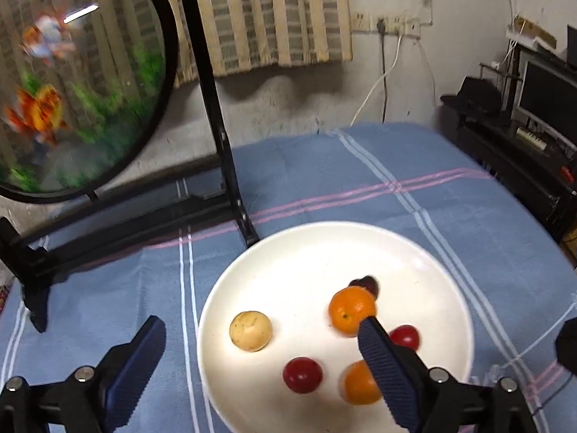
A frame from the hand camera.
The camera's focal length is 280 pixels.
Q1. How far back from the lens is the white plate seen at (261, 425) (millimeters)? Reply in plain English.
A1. From where the picture was taken, the white plate seen at (261, 425) is about 186mm away.

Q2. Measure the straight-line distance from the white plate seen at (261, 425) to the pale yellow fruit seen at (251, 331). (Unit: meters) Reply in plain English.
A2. The pale yellow fruit seen at (251, 331) lies at a distance from the white plate seen at (261, 425) of about 0.083m.

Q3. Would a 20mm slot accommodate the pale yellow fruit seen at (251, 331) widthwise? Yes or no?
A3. no

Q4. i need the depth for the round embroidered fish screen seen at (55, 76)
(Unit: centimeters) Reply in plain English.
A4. The round embroidered fish screen seen at (55, 76) has a depth from the camera of 18.1cm.

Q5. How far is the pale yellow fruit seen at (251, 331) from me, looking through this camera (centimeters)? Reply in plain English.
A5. The camera is separated from the pale yellow fruit seen at (251, 331) by 23.1cm.

